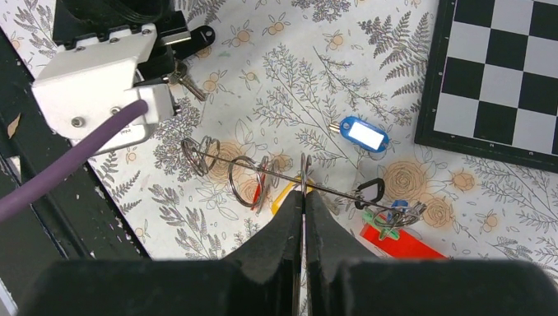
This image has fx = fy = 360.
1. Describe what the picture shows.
A dark gripper reaches over a tablecloth with a plant pattern, where a bent wire object, a blue tag and part of a checkered board lie near a white device with keys.
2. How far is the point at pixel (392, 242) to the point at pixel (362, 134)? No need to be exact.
around 102 mm
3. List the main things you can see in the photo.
Checkered board, blue tag, keys, wire object, purple cable, patterned cloth, gripper
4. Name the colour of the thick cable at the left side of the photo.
Purple
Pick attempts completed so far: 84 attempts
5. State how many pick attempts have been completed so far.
84 pick attempts have been completed so far.
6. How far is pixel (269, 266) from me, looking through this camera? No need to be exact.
around 74 mm
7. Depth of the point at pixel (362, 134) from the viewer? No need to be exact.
around 329 mm
